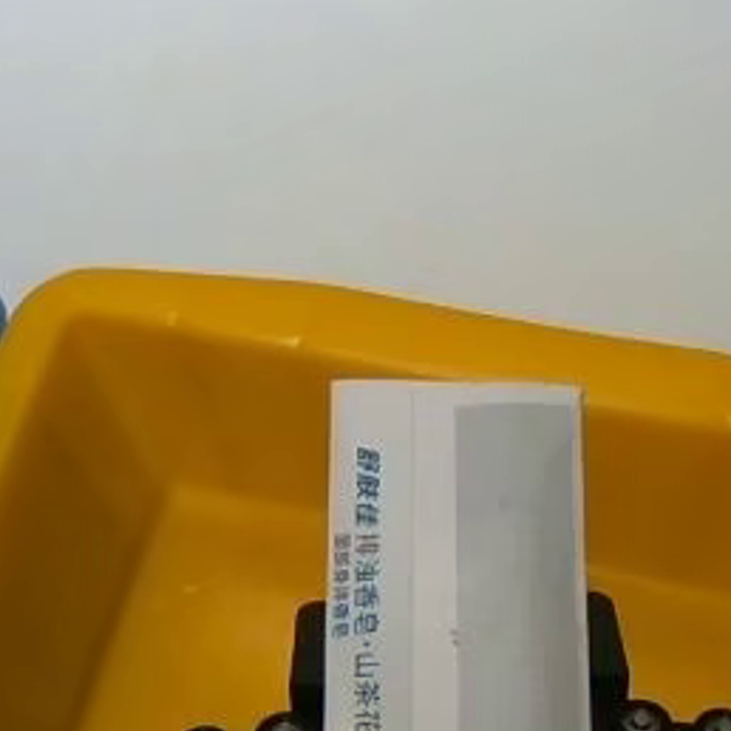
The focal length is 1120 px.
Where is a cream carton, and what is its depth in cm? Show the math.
Location: (460, 619)
Edge pixels: (323, 632), (586, 620)
Size in the image = √((586 - 323)² + (632 - 620)²) = 263 px
Physical size ≈ 3.5 cm
Depth = focal length × physical size / size in the image = 1120 × 3.5 / 263 = 14.9 cm
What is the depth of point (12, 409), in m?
0.192
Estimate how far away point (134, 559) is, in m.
0.241
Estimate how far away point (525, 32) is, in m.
0.333
